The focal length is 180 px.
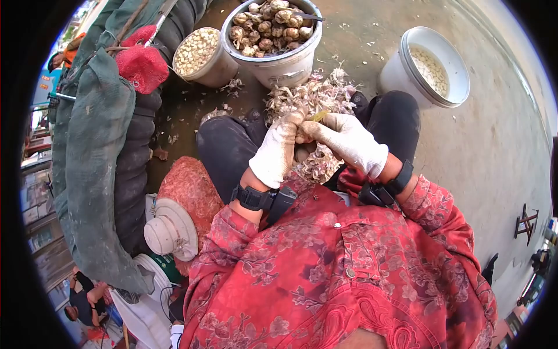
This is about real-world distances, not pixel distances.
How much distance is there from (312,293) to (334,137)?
20.1cm

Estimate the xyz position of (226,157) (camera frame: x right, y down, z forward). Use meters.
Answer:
(-0.140, -0.043, 0.361)

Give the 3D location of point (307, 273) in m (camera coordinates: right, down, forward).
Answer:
(0.016, 0.108, 0.182)

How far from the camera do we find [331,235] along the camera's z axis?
23.1 cm

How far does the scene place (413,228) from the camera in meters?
0.24

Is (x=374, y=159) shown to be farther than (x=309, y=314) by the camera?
Yes

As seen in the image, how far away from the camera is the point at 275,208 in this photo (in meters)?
0.30

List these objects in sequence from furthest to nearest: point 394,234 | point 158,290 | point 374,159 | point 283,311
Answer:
point 158,290
point 374,159
point 394,234
point 283,311

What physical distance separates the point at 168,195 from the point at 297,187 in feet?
1.97

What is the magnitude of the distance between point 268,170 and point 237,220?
9.8cm

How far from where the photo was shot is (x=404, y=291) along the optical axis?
0.437 ft

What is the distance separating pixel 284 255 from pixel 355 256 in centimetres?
8.8

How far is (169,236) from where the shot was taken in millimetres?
557

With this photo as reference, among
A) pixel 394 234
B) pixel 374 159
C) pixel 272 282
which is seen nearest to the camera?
pixel 272 282

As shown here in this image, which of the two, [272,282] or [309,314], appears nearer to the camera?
[309,314]

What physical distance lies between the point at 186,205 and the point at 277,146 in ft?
1.97

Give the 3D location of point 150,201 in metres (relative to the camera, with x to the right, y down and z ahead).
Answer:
(-0.893, 0.153, 0.850)

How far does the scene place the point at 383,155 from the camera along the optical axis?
0.779 ft

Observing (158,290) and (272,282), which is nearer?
(272,282)

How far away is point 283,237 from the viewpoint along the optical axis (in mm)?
242

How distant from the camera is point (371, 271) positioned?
16.1cm

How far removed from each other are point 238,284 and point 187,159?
0.76 m

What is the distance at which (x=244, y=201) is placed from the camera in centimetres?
27.8
